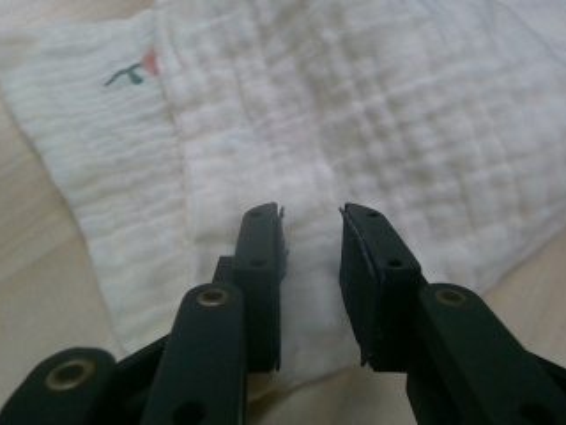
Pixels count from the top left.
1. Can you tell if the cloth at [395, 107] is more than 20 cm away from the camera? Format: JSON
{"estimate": false}
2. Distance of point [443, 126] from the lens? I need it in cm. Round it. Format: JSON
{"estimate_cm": 12}
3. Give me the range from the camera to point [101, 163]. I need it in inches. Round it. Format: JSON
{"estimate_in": 5}
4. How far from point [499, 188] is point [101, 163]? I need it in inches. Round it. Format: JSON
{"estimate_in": 5}
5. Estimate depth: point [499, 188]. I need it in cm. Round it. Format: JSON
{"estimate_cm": 11}
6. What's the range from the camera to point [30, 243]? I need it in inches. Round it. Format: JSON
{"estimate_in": 4}
